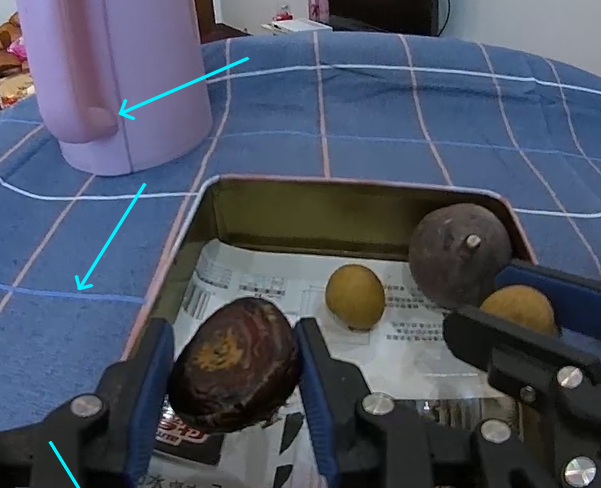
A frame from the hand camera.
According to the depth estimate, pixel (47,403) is 13.7 cm from the camera.
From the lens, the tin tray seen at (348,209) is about 19.5 cm away.
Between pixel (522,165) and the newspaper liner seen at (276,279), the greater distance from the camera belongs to pixel (522,165).
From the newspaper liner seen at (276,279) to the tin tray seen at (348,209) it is 4.9 cm.
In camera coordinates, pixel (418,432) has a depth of 7.4 cm.
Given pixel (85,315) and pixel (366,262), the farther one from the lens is pixel (366,262).
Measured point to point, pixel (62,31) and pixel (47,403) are 18.6 cm apart.
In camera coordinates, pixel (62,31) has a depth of 16.1 cm.
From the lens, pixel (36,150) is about 28.1 cm away.
